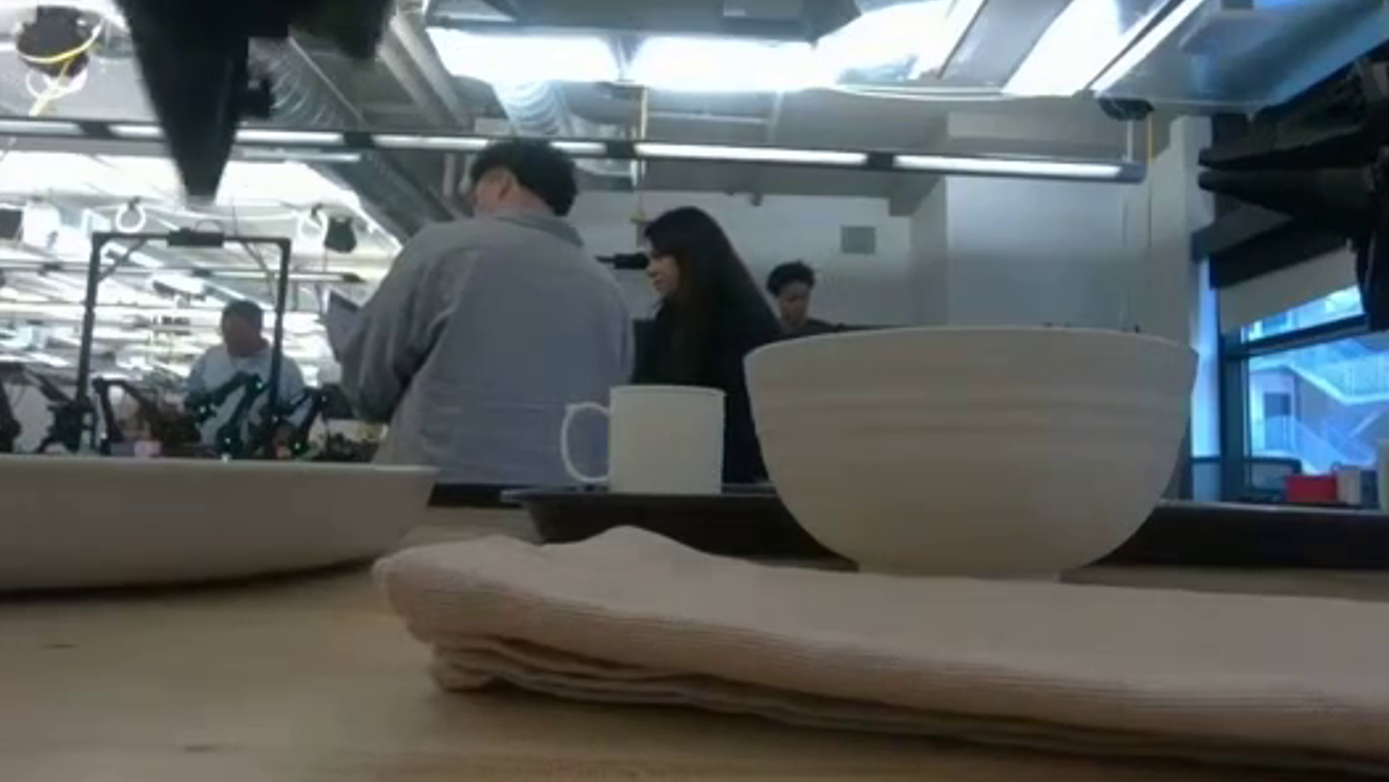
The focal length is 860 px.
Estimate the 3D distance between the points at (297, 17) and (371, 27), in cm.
4.5
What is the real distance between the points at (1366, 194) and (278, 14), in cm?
54.3
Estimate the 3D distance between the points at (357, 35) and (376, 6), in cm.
2.3
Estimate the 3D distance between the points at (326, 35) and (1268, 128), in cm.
47.5
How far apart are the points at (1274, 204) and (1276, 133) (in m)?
0.035
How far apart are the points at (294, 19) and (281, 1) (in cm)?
1.4
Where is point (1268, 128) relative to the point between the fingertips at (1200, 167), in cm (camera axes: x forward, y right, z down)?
-2.2, 2.1, -1.4
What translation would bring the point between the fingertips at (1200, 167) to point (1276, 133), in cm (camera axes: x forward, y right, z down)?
-2.9, 2.1, -0.9
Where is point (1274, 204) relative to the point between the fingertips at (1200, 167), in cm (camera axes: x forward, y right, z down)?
-1.8, 2.7, 2.3
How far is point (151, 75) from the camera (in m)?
0.361
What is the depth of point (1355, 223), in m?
0.408
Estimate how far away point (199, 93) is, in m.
0.370
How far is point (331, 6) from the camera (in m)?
0.419
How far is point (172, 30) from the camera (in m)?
0.367
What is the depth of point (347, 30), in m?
0.434
